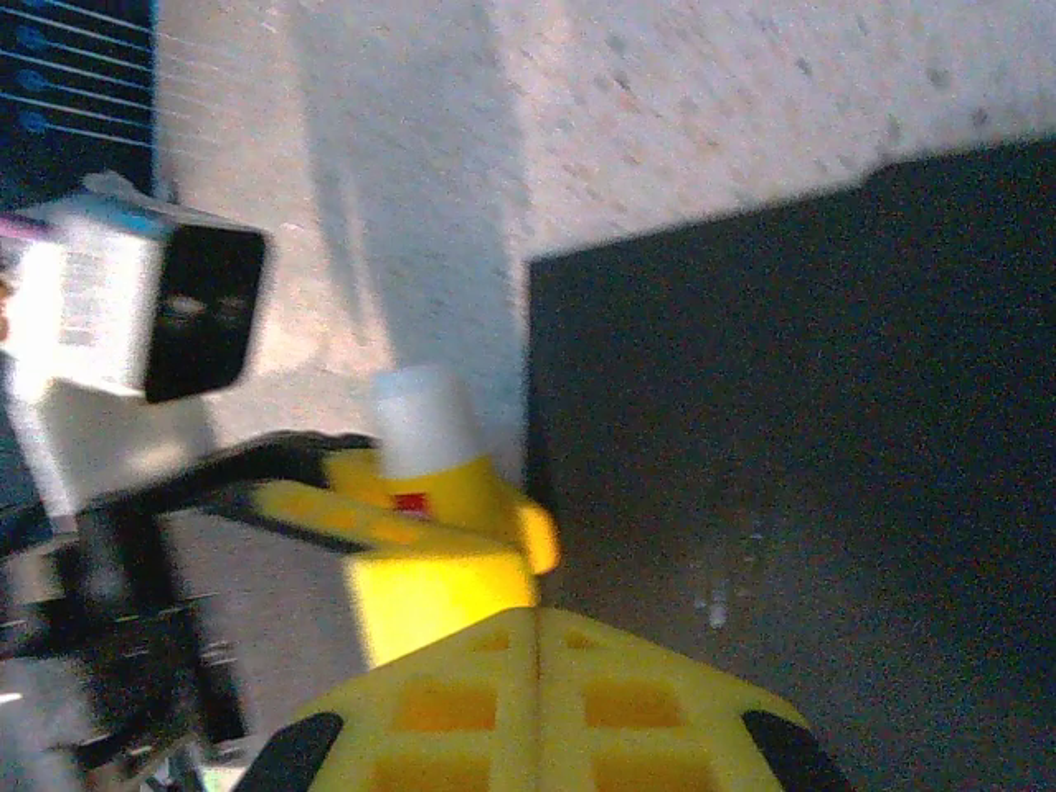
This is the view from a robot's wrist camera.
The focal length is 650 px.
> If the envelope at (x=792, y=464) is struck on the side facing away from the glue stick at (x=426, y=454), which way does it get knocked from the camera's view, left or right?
left
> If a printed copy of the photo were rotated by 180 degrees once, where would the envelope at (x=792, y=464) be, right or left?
left
